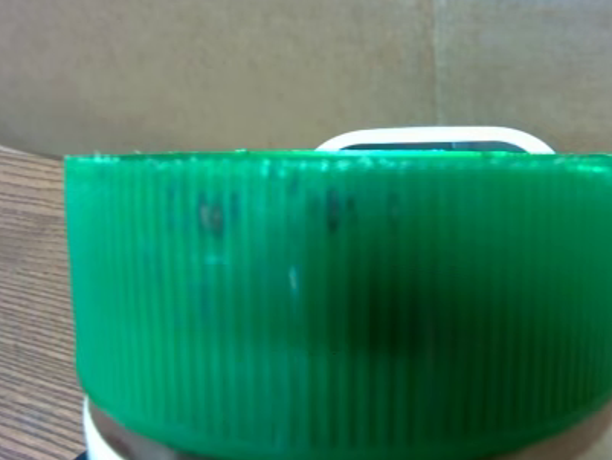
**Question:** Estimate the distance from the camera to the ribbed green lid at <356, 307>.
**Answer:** Roughly 5.0 cm from the viewpoint.

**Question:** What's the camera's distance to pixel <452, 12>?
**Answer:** I'd say 17.4 cm.

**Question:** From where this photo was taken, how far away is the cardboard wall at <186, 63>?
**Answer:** It's about 25.1 cm away.

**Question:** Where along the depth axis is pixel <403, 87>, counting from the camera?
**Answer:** 20.6 cm.

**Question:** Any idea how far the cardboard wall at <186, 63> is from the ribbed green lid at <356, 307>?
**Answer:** It comes to 22.8 cm.

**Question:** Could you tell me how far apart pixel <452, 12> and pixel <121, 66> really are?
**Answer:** The distance is about 18.0 cm.

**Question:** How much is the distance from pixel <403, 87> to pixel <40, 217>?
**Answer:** That's roughly 24.3 cm.

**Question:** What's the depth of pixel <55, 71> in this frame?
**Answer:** Depth: 30.3 cm.

